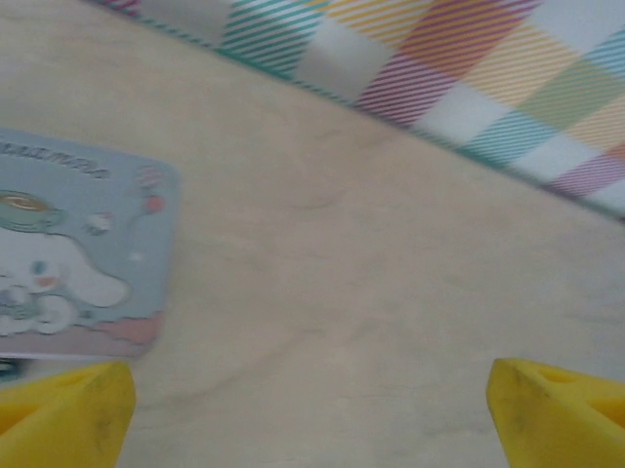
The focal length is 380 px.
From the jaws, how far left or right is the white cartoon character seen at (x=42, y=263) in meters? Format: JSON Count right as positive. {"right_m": -0.147}
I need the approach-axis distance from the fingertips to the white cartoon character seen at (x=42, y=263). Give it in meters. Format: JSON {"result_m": 0.115}
